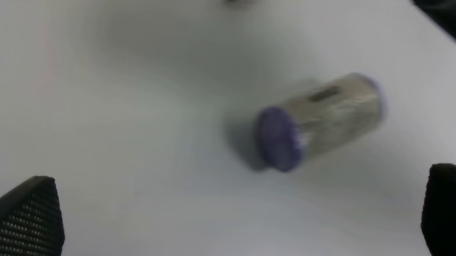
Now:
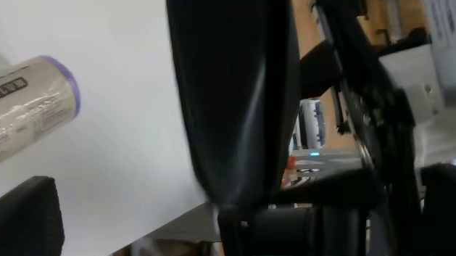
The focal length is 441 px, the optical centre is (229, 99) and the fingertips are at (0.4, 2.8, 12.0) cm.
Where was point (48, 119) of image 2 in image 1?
[360, 118]
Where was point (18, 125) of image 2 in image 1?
[335, 120]
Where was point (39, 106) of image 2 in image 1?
[350, 107]
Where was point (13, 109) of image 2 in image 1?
[329, 107]
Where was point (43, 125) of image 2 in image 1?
[355, 124]
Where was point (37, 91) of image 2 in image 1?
[347, 95]
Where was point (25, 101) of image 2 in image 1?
[338, 102]
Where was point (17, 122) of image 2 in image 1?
[334, 117]
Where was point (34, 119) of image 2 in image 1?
[347, 117]
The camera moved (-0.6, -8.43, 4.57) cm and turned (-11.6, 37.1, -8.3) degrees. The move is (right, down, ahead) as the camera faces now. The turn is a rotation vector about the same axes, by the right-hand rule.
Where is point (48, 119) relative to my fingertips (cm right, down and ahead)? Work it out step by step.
Match in image 1: (360, 118)
Lens distortion: small
With the camera's turn undone = (360, 118) rotated by (11.6, -37.1, 8.3) degrees = (66, 22)
Parallax in y = 22 - 119 = -97 px
Pixels from centre = 22 - 99 = -77 px
Depth = (focal length · move down - pixels from centre · move ahead) / parallax = (441 · (-8.43) - (-77) · 4.57) / (-97) = (-3717.63 - (-351.89)) / (-97) = -3365.74 / (-97) = 34.7 cm
Right of the camera ≈ -14.0 cm
Down from the camera ≈ 1.6 cm
Offset = (right, down, depth) - fingertips = (-14.0, 1.6, 34.7) - (0.4, 2.8, 12.0) = (-14.4, -1.2, 22.7) cm
Is that point where the fingertips would close? no
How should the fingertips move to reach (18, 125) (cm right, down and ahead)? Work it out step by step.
Match in image 1: (335, 120)
Lens distortion: small
With the camera's turn undone = (335, 120) rotated by (11.6, -37.1, 8.3) degrees = (39, 19)
Parallax in y = 19 - 125 = -106 px
Pixels from centre = 19 - 99 = -80 px
Depth = (focal length · move down - pixels from centre · move ahead) / parallax = (441 · (-8.43) - (-80) · 4.57) / (-106) = (-3717.63 - (-365.6)) / (-106) = -3352.03 / (-106) = 31.6 cm
Right of the camera ≈ -14.9 cm
Down from the camera ≈ 1.8 cm
Offset = (right, down, depth) - fingertips = (-14.9, 1.8, 31.6) - (0.4, 2.8, 12.0) = (-15.3, -1.0, 19.6) cm
Is that point where the fingertips would close? no
